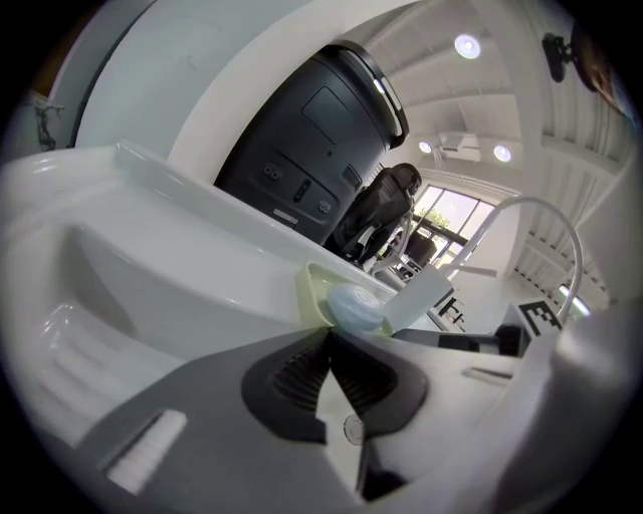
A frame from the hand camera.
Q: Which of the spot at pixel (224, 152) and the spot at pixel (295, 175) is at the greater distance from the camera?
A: The spot at pixel (295, 175) is farther.
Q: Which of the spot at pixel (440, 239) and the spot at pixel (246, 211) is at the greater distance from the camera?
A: The spot at pixel (440, 239) is farther.
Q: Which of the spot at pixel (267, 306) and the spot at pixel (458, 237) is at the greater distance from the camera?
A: The spot at pixel (458, 237) is farther.
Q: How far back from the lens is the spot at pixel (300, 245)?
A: It's about 0.179 metres away.
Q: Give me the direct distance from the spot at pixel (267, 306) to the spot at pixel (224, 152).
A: roughly 0.359 metres
